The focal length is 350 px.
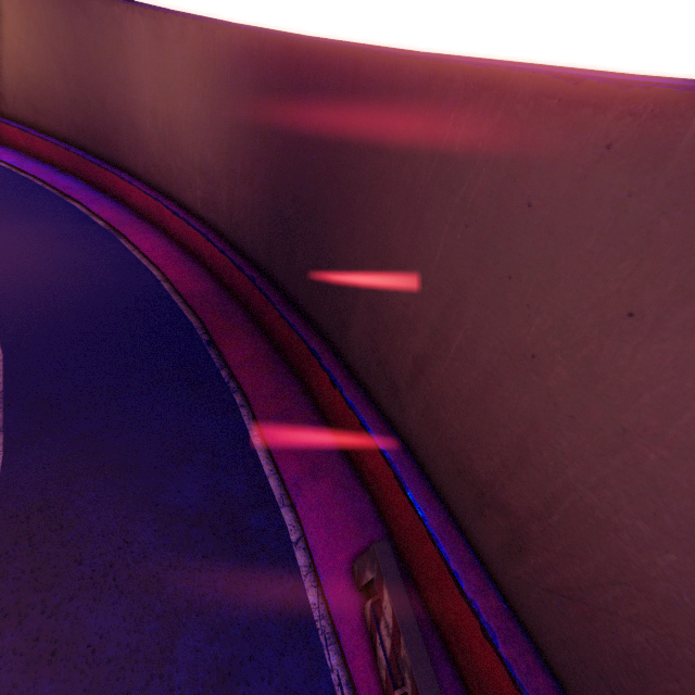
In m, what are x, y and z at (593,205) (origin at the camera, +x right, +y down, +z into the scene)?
(2.75, -1.58, 3.88)

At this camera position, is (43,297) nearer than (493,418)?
No

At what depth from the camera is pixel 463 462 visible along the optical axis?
5.91 meters

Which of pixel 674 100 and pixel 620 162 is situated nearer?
pixel 674 100

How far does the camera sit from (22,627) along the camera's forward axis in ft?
16.0

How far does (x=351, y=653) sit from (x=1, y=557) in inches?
222

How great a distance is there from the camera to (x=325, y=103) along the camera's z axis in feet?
25.8

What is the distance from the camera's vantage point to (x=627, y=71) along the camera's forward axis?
384 cm

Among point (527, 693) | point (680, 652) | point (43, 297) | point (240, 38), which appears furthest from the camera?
point (43, 297)

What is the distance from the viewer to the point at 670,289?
11.0ft

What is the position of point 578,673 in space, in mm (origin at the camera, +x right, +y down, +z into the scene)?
(2921, 4130, 4398)

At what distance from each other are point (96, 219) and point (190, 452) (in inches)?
530

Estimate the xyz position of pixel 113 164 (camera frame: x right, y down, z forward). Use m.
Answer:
(-11.63, -9.09, 17.27)

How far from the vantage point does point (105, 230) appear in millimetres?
14734

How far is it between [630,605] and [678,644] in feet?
1.38

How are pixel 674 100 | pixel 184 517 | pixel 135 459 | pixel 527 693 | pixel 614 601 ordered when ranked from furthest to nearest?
pixel 135 459 → pixel 184 517 → pixel 527 693 → pixel 614 601 → pixel 674 100

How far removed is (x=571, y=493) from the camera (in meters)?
4.32

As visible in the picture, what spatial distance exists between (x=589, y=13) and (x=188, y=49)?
1271 centimetres

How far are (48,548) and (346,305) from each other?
7.09 m

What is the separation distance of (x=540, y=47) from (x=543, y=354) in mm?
3984

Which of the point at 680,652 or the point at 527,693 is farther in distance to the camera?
the point at 527,693

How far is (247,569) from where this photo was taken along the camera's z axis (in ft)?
19.9

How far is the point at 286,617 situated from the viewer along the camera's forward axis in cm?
567
